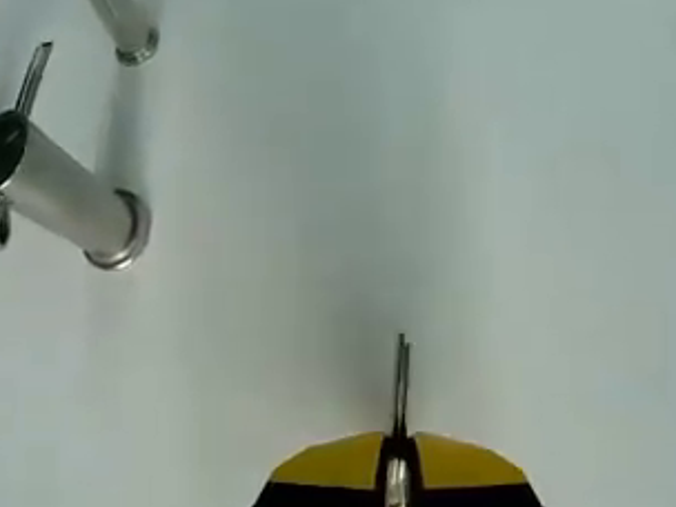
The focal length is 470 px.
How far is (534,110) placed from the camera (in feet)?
0.488

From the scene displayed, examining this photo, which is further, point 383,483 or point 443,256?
point 443,256

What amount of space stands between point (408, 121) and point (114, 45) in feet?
0.401

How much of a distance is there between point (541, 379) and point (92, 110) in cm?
18.2

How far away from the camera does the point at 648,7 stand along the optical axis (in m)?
0.160

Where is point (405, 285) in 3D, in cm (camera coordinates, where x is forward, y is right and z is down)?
(13.7, 2.0, 1.0)

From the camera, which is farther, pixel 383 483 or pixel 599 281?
pixel 599 281

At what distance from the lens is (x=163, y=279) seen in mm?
140

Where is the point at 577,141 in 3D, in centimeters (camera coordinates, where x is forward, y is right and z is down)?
(14.6, 8.3, -3.9)

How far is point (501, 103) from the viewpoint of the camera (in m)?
0.150

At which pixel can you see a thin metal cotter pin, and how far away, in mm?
[401,385], 131 mm

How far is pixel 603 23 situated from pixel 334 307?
0.160 m

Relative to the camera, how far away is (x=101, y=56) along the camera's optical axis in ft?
0.528

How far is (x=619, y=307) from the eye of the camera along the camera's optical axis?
0.435 feet

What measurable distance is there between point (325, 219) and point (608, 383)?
104 mm

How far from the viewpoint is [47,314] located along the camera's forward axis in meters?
0.139

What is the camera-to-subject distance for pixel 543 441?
0.125 metres
